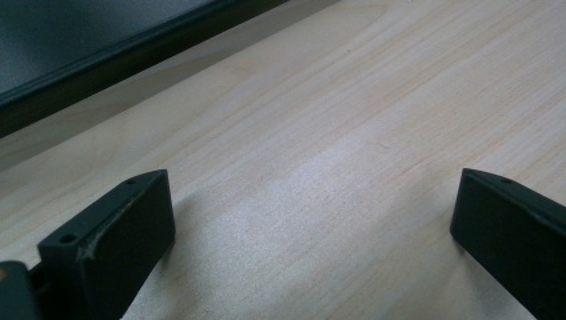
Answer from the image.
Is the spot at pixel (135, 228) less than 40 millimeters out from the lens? nope
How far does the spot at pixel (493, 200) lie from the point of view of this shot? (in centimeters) about 8 centimeters
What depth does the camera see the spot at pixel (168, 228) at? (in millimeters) about 91 millimeters
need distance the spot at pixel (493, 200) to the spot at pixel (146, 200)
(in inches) about 4 inches
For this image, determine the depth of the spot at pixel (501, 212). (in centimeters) about 7 centimeters
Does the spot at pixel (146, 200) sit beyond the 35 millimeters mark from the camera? yep
